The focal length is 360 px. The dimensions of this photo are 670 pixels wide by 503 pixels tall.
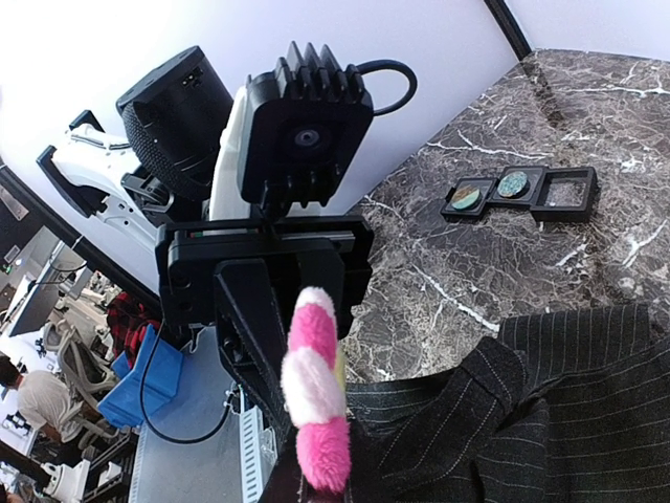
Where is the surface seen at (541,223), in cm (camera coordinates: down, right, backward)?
(-3.2, 24.4, -35.4)

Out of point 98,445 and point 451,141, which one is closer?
point 451,141

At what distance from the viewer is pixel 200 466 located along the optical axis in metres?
0.47

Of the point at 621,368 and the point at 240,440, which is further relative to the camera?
the point at 240,440

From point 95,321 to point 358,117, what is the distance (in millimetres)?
1391

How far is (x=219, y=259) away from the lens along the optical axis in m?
0.14

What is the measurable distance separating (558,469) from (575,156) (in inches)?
14.71

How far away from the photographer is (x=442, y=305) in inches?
15.31

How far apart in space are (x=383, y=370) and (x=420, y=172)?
1.195ft

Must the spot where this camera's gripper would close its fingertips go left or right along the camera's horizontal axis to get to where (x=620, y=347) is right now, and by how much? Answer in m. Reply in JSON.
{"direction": "right", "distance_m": 0.206}

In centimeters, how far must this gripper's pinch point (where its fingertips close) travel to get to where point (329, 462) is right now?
3.4

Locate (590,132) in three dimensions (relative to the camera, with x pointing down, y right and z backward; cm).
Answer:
(-15.8, 35.1, -36.7)

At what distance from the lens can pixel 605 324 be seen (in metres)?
0.20

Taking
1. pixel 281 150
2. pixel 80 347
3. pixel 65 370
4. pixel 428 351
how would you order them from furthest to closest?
pixel 80 347 > pixel 65 370 > pixel 428 351 > pixel 281 150

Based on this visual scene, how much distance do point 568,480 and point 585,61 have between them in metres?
0.64

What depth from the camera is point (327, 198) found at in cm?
12.7

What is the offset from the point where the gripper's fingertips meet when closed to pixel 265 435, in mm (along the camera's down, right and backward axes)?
(192, -81, -338)

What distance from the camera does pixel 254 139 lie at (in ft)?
0.32

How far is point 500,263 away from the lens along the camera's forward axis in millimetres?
366

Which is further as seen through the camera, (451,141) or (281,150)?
(451,141)

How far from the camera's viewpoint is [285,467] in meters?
0.07

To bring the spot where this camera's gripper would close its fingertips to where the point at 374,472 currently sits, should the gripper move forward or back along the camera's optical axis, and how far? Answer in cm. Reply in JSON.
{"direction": "back", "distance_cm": 2.7}

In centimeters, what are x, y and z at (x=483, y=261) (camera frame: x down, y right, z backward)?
(1.0, 18.1, -38.5)

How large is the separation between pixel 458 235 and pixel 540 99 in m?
0.30

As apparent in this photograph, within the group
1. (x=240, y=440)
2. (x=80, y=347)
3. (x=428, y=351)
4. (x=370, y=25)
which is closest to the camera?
(x=428, y=351)

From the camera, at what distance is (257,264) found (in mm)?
138

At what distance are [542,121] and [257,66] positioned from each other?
0.49 metres
